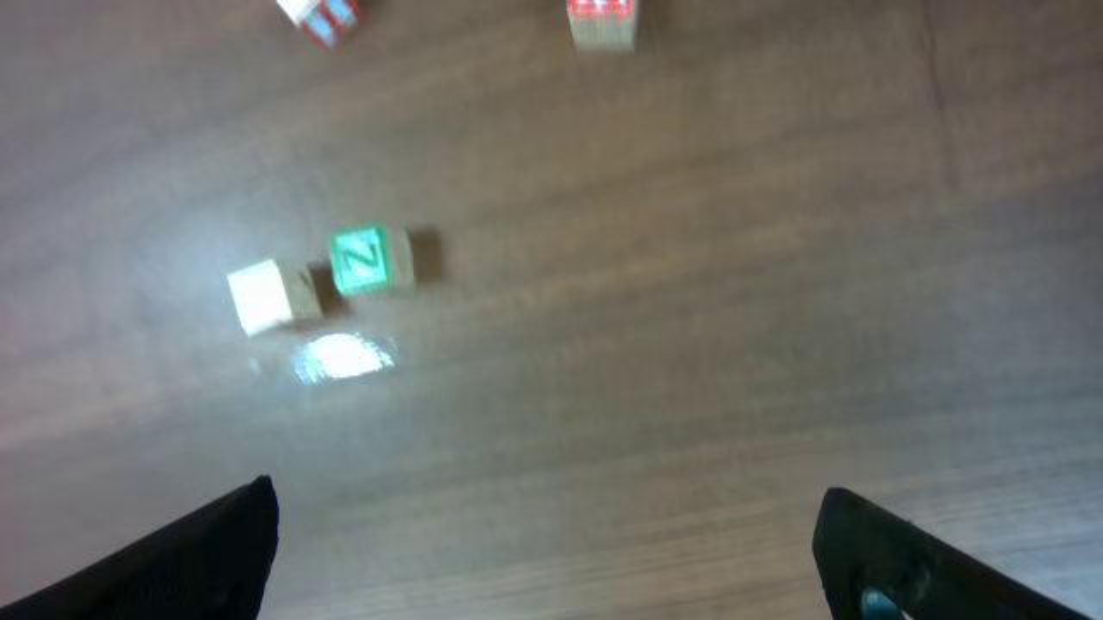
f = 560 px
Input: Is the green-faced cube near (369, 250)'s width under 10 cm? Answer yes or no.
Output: Yes
